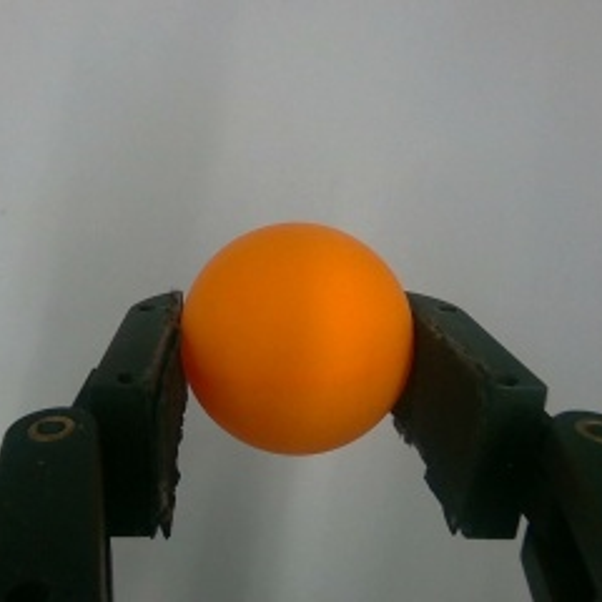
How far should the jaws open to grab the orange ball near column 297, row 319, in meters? Something like 0.034 m.
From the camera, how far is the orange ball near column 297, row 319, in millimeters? It's roughly 74 mm from the lens.
